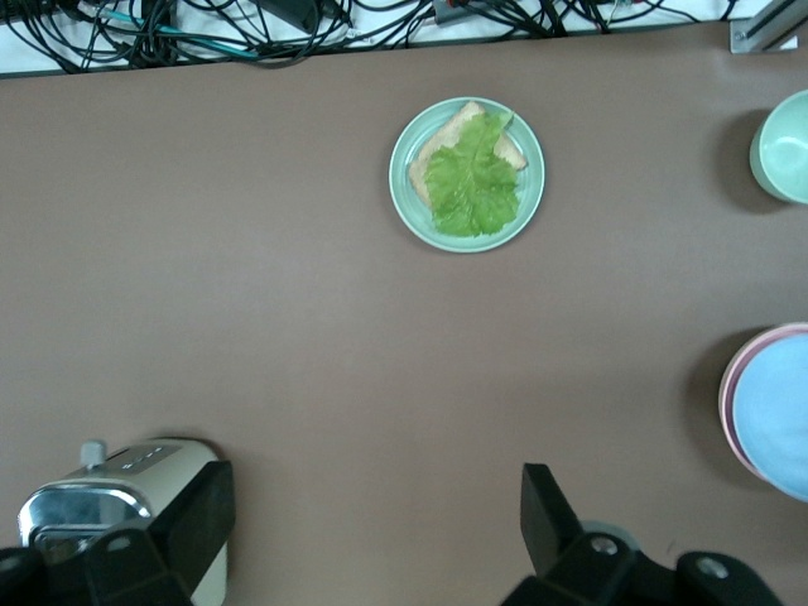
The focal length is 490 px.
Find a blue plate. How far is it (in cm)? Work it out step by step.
Location: (770, 407)
Endpoints: (770, 344), (770, 482)
Size in pixels = 482 − 344 = 138 px
True size ≈ 16.6 cm
Depth = focal length × true size ÷ size in pixels = 490 × 16.6 ÷ 138 = 58.9 cm
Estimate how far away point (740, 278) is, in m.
0.633
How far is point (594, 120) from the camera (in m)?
0.641
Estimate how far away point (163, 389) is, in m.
0.688
